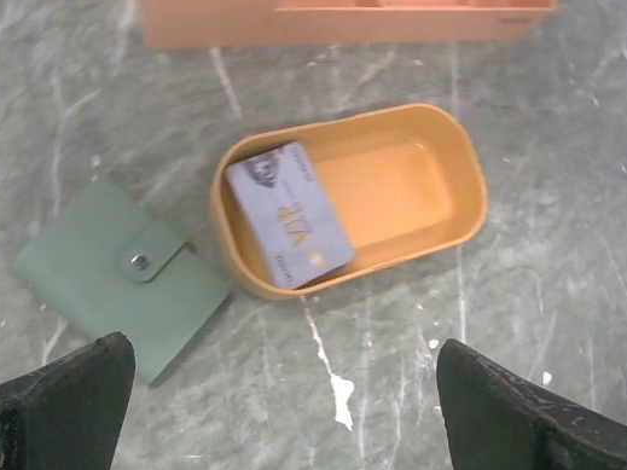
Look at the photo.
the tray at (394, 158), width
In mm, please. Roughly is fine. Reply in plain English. A gripper closing on the tray at (394, 158) needs an opening of about 107 mm.
